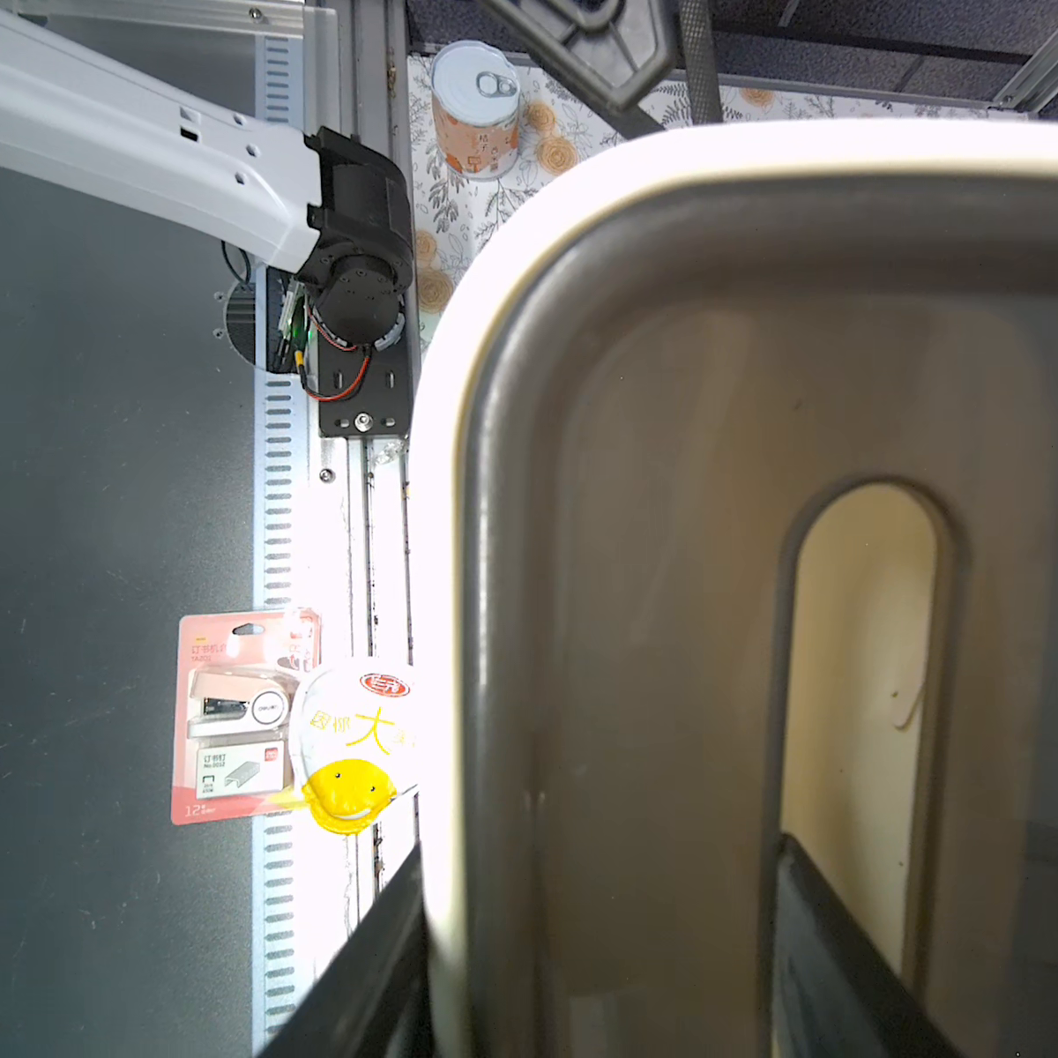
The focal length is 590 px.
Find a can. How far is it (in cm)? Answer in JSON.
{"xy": [476, 82], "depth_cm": 50.2}
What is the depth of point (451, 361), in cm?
6.8
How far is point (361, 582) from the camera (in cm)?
46.8
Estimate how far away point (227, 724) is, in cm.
40.3
